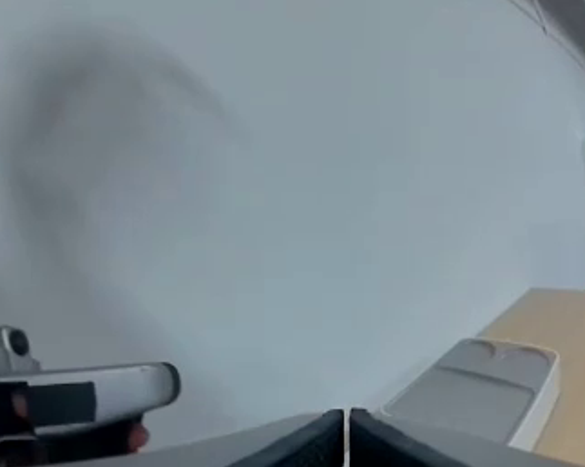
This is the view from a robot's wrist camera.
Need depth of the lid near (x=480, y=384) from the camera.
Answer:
30.2 centimetres.
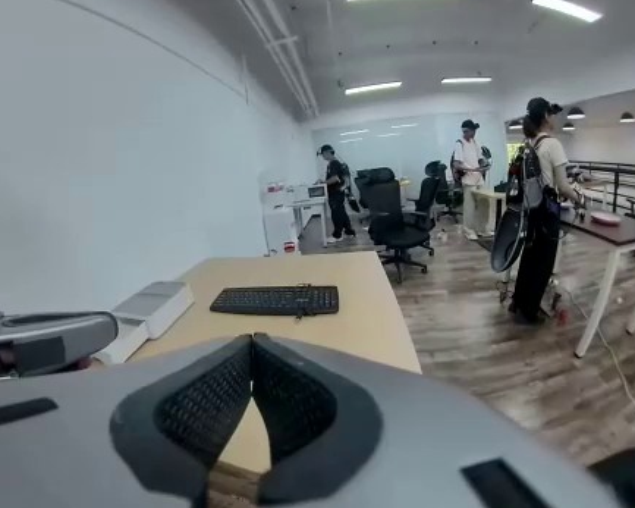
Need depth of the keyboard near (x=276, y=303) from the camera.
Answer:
71.9 centimetres.
